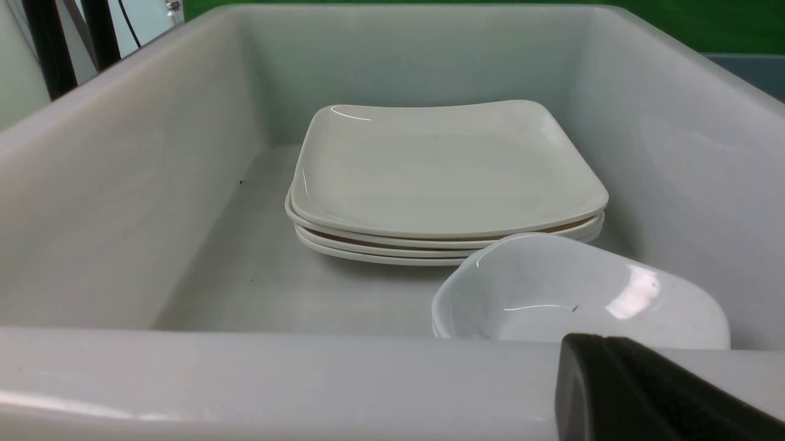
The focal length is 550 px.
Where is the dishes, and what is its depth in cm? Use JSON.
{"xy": [571, 293], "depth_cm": 30.4}
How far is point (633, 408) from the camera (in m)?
0.087
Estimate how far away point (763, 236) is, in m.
0.282
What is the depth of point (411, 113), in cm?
55.9
